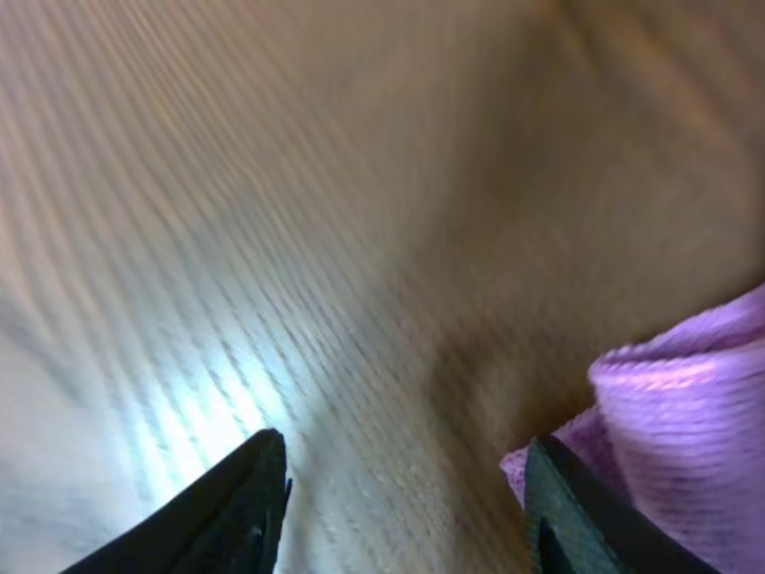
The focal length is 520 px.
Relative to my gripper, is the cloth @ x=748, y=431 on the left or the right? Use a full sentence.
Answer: Relative to my fingers, the cloth @ x=748, y=431 is on my right.
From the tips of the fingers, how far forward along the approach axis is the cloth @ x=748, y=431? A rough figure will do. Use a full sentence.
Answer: Projected onto the approach axis, the distance from the fingertips to the cloth @ x=748, y=431 comes to 2 cm.
